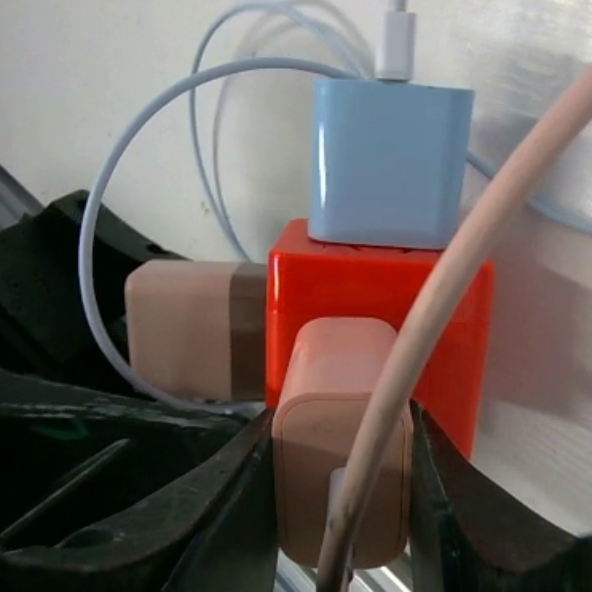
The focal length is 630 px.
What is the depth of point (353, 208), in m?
0.16
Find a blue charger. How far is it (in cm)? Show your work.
Location: (390, 141)
Opposite edges: (382, 244), (394, 84)
Apparent span = sqrt((394 - 382)**2 + (244 - 84)**2) = 160 px
Real span ~ 4.0 cm
Depth = focal length * real span / apparent span = 630 * 4.0 / 160 = 15.8 cm
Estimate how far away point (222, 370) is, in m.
0.19
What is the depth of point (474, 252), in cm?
11.7
